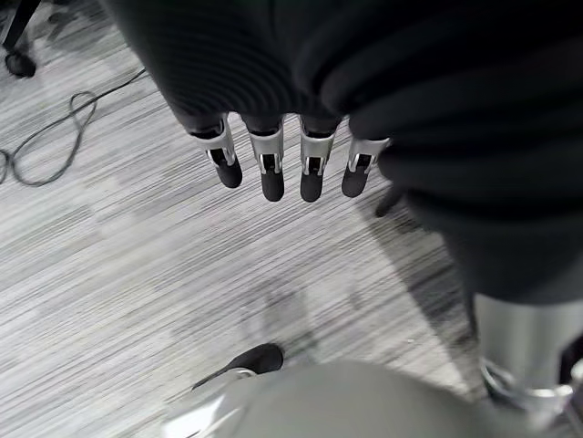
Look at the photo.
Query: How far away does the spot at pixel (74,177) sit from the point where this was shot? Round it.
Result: 26 inches
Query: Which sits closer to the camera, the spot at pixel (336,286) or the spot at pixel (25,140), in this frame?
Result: The spot at pixel (336,286)
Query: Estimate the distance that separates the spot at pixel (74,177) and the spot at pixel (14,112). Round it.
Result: 10 inches
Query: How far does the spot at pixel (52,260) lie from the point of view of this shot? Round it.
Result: 24 inches
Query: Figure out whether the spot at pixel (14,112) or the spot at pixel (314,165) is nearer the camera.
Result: The spot at pixel (314,165)
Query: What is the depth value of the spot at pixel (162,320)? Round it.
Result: 23 inches
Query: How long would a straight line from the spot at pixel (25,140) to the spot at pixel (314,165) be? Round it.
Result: 34 inches
